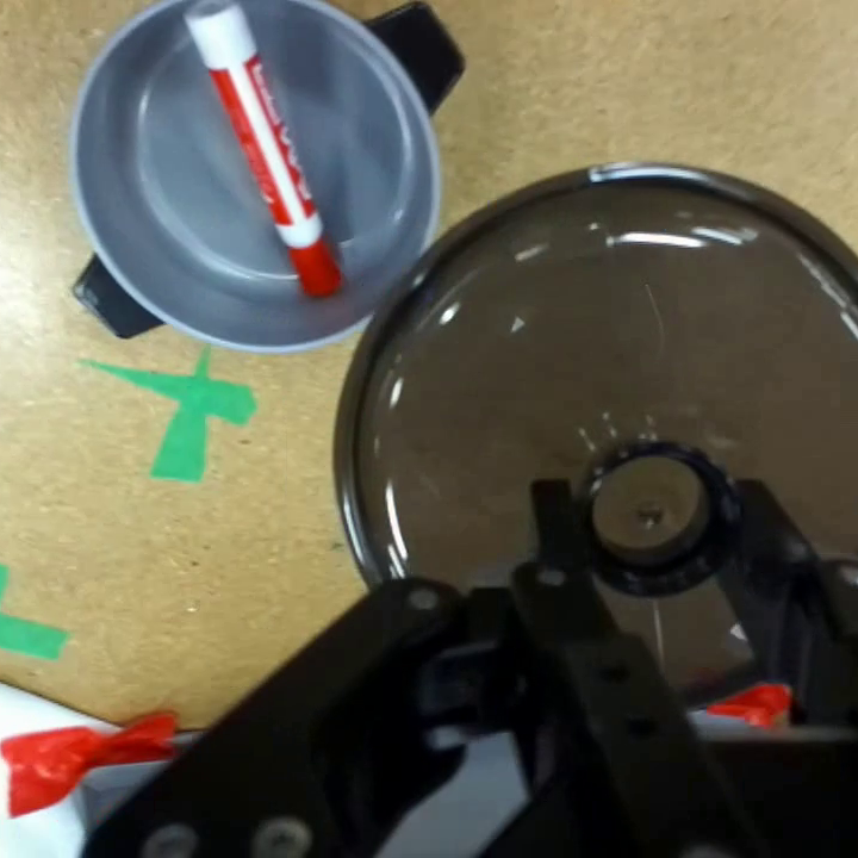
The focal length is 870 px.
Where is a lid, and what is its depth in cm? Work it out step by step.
Pixel: (642, 314)
Endpoints: (607, 167), (636, 562)
Size in the image = √((636 - 607)² + (562 - 167)²) = 396 px
Real size ≈ 8.4 cm
Distance from the camera = focal length · real size / size in the image = 870 · 8.4 / 396 = 18.5 cm
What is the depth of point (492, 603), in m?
0.128
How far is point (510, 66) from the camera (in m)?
0.348
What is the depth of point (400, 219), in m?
0.364
